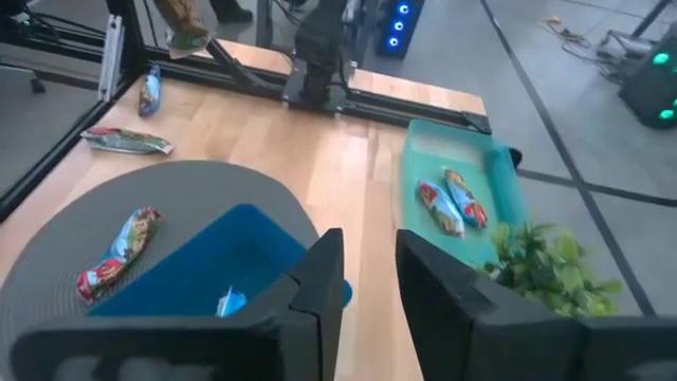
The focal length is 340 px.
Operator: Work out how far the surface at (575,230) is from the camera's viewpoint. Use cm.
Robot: That's 184 centimeters.
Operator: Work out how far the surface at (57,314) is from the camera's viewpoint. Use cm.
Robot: That's 37 centimeters.
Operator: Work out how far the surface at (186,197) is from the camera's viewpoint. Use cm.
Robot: That's 50 centimeters.
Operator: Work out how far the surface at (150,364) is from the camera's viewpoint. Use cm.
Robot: That's 3 centimeters.
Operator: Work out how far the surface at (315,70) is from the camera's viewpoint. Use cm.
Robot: That's 65 centimeters.
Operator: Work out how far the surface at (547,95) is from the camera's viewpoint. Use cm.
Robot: That's 279 centimeters.
